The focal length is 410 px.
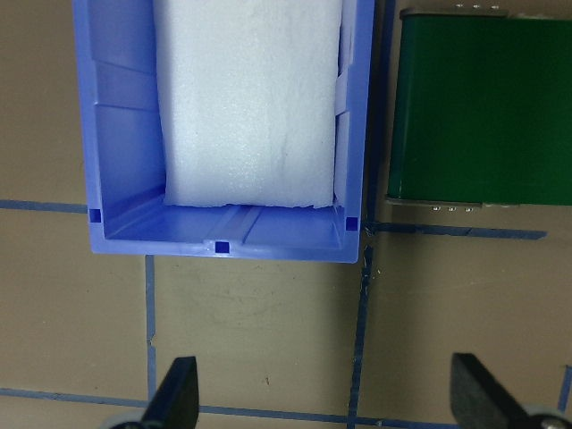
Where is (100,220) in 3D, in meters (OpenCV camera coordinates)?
(-0.139, 0.003, 0.307)

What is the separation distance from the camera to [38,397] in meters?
0.50

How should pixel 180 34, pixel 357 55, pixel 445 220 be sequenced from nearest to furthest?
pixel 357 55, pixel 180 34, pixel 445 220

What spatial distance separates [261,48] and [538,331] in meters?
0.42

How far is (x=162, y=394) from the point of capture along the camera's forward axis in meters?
0.12

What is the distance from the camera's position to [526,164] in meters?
0.35

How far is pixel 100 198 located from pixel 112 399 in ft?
1.03

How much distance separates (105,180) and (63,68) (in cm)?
18.8

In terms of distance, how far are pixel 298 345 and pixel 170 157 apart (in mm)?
250

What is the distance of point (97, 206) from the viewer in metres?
0.30

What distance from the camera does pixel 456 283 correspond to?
1.469 ft

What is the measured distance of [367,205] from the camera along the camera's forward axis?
0.43m

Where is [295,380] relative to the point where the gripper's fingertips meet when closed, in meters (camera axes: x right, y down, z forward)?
(-0.004, 0.134, 0.322)

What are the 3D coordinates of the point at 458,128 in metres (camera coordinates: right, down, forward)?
(0.140, -0.073, 0.343)

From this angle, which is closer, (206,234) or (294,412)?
(206,234)

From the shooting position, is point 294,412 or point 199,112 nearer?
point 199,112

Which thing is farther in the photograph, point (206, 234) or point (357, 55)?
point (206, 234)

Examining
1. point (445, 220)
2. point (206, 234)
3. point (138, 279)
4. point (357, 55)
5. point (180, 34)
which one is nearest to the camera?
point (357, 55)

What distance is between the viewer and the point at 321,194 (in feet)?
1.31

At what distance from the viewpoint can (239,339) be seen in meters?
0.47

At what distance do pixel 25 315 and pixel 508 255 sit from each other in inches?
21.47

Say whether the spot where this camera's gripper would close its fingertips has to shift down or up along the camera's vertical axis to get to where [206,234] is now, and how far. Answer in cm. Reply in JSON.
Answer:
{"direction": "up", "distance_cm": 4.3}

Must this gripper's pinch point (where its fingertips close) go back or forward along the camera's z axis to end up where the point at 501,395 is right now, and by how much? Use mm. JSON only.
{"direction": "back", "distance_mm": 44}

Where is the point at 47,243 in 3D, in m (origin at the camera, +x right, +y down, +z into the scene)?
(-0.267, 0.030, 0.460)

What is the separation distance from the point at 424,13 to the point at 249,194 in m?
0.21

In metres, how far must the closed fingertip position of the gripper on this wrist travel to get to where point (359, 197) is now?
0.15

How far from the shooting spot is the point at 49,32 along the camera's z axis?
411 mm
